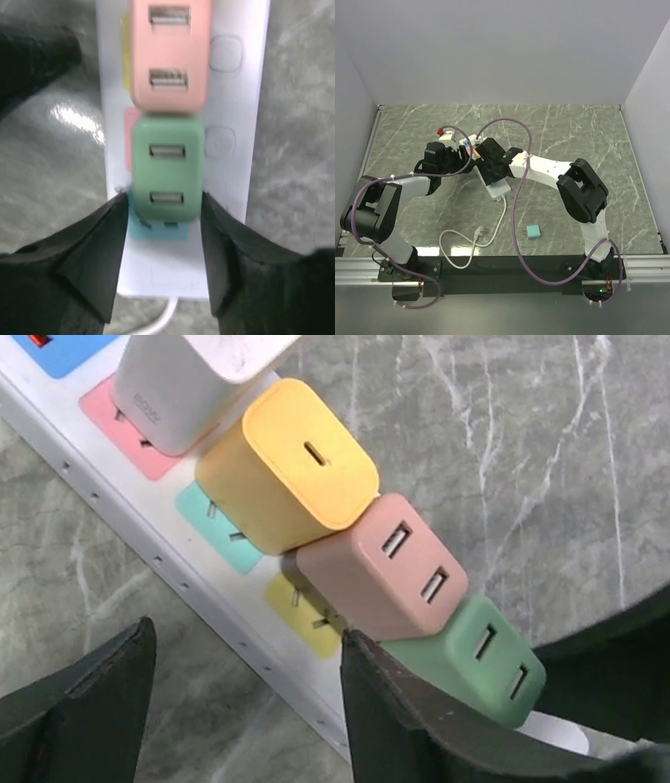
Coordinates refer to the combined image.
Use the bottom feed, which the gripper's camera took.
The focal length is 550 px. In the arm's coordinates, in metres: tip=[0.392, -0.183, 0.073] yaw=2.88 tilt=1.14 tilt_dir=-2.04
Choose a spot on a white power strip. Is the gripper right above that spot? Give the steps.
White power strip: at (6, 366)
Spot straight below the gripper: (185, 652)
Offset right in the picture ≈ -0.068 m
Offset up in the picture ≈ 0.078 m
Picture right, in the arm's axes = (cos(yaw), sin(yaw)) = (cos(2.88), sin(2.88)) = (-0.966, 0.259)
Picture up, in the arm's axes = (-sin(yaw), cos(yaw)) = (-0.259, -0.966)
Move = offset right * picture right + offset up * picture up = -0.068 * (-0.966, 0.259) + 0.078 * (-0.259, -0.966) = (0.045, -0.093) m
New position = tip + move = (0.392, -0.183) + (0.045, -0.093) = (0.437, -0.276) m
Length of the move = sqrt(0.045^2 + (-0.093)^2) = 0.103 m
Lined up (within 0.02 m)? 0.103 >= 0.02, so no
